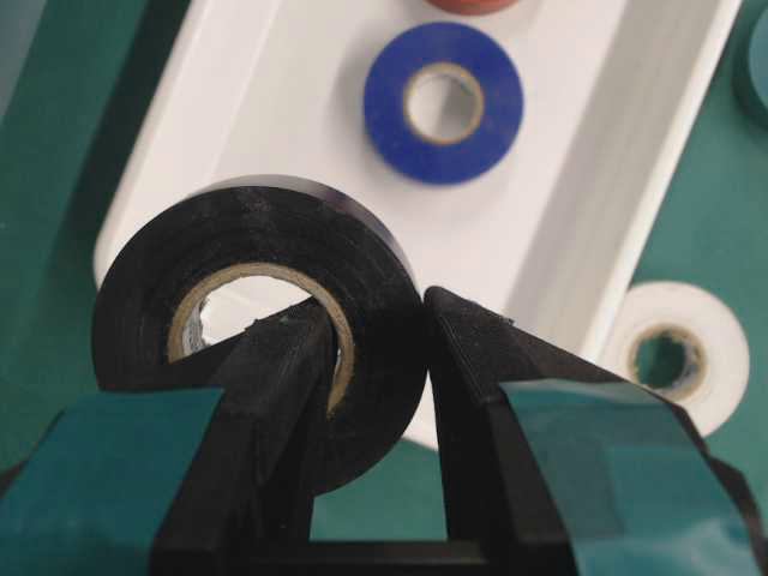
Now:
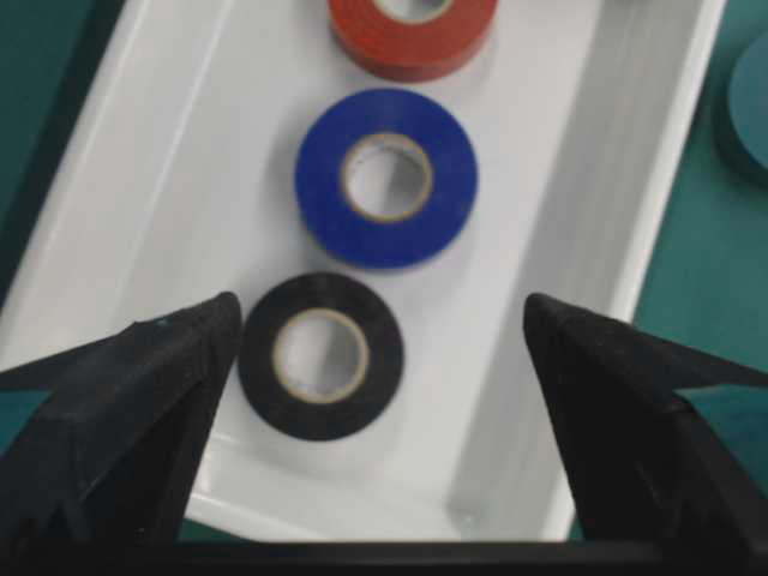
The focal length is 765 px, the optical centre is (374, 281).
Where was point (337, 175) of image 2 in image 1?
[400, 99]
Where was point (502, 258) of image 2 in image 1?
[537, 180]
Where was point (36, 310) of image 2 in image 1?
[139, 204]
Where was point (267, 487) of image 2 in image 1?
hidden
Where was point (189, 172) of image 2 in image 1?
[265, 86]
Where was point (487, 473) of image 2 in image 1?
hidden
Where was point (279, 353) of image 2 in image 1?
hidden
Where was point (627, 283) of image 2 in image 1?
[644, 212]
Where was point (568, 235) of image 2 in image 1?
[596, 164]
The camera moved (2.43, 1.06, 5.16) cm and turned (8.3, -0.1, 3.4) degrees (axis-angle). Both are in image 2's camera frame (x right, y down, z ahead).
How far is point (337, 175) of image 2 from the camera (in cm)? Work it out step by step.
In image 1: (400, 99)
Lens distortion: small
With the camera's turn undone = (400, 99) rotated by (-8.3, 0.1, -3.4) degrees = (393, 212)
Parallax in x = 393 - 337 = 56 px
Pixels from centre = 393 - 374 = 19 px
Depth = (focal length * move right - pixels from centre * move ahead) / parallax = (765 * 2.43 - 19 * 5.16) / 56 = (1858.95 - 98.04) / 56 = 1760.91 / 56 = 31.4 cm
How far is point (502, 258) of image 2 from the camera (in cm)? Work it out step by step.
In image 1: (537, 180)
Lens distortion: small
With the camera's turn undone = (537, 180) rotated by (-8.3, 0.1, -3.4) degrees = (534, 282)
Parallax in x = 534 - 502 = 32 px
Pixels from centre = 534 - 374 = 160 px
Depth = (focal length * move right - pixels from centre * move ahead) / parallax = (765 * 2.43 - 160 * 5.16) / 32 = (1858.95 - 825.6) / 32 = 1033.35 / 32 = 32.3 cm
